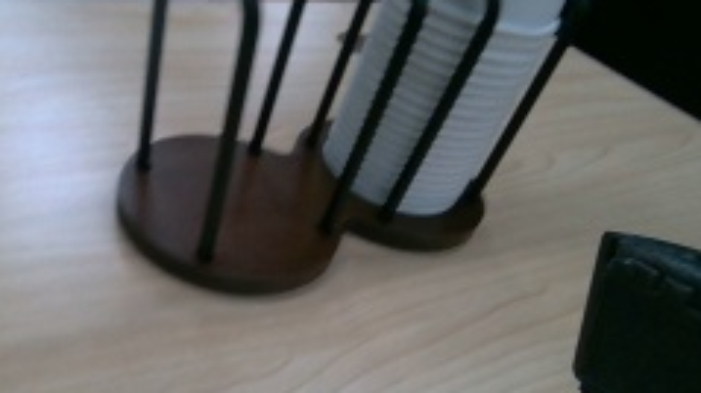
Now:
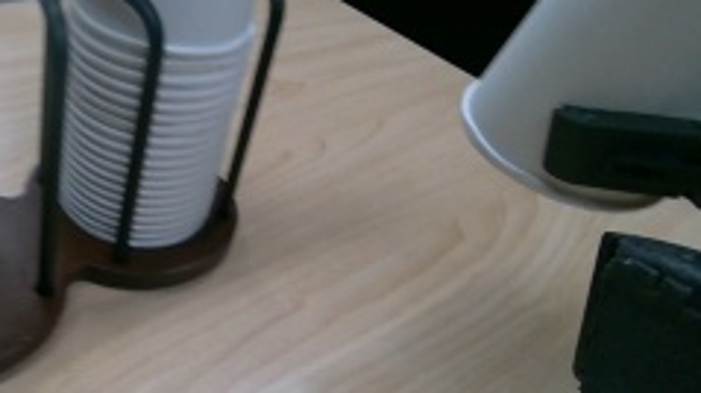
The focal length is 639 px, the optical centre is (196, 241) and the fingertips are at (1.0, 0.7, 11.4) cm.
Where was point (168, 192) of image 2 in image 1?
[449, 162]
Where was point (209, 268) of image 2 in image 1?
[457, 244]
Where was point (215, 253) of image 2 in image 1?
[465, 232]
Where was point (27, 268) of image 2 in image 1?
[306, 211]
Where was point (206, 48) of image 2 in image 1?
[525, 29]
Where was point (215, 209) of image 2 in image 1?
[467, 193]
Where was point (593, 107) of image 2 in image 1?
out of view
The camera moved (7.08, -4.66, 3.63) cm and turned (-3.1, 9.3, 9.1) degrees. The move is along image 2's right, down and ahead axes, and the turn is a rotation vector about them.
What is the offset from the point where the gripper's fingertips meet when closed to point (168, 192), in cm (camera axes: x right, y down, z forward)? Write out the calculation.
Same point in image 1: (449, 162)
Lens distortion: small
With the camera's turn undone = (449, 162) rotated by (3.1, -9.3, -9.1) degrees = (320, 102)
Disparity in x = 320 − 168 = 152 px
Pixels from centre = 320 − 196 = 124 px
Depth = (focal length × move right − pixels from centre × move ahead) ÷ disparity = (639 × 7.08 − 124 × 3.63) ÷ 152 = (4524.12 − 450.12) ÷ 152 = 4074 ÷ 152 = 26.8 cm
Right of the camera = (x − centre x) × depth ÷ focal length = (168 − 196) × 26.8 ÷ 639 = -1.2 cm
Down from the camera = (y − centre y) × depth ÷ focal length = (192 − 241) × 26.8 ÷ 639 = -2.1 cm
Offset = (right, down, depth) − fingertips = (-1.2, -2.1, 26.8) − (1.0, 0.7, 11.4) = (-2.2, -2.8, 15.4) cm
Between the fingers? no
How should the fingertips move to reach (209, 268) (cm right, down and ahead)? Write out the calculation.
Same point in image 1: (457, 244)
Lens distortion: small
With the camera's turn undone = (457, 244) rotated by (3.1, -9.3, -9.1) degrees = (338, 179)
Disparity in x = 338 − 209 = 129 px
Pixels from centre = 338 − 196 = 142 px
Depth = (focal length × move right − pixels from centre × move ahead) ÷ disparity = (639 × 7.08 − 142 × 3.63) ÷ 129 = (4524.12 − 515.46) ÷ 129 = 4008.66 ÷ 129 = 31.1 cm
Right of the camera = (x − centre x) × depth ÷ focal length = (209 − 196) × 31.1 ÷ 639 = 0.6 cm
Down from the camera = (y − centre y) × depth ÷ focal length = (268 − 241) × 31.1 ÷ 639 = 1.3 cm
Offset = (right, down, depth) − fingertips = (0.6, 1.3, 31.1) − (1.0, 0.7, 11.4) = (-0.4, 0.6, 19.7) cm
Between the fingers? no
